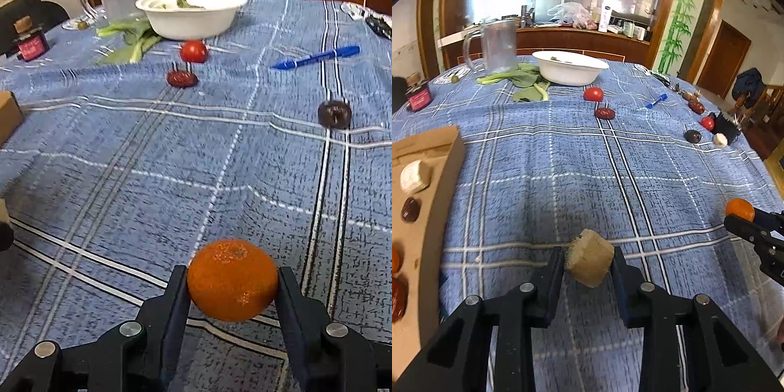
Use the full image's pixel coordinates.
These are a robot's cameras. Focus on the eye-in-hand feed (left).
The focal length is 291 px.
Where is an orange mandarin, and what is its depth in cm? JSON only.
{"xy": [231, 279], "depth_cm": 10.2}
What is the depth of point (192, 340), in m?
0.128
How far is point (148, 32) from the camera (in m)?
0.359
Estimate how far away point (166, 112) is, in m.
0.247
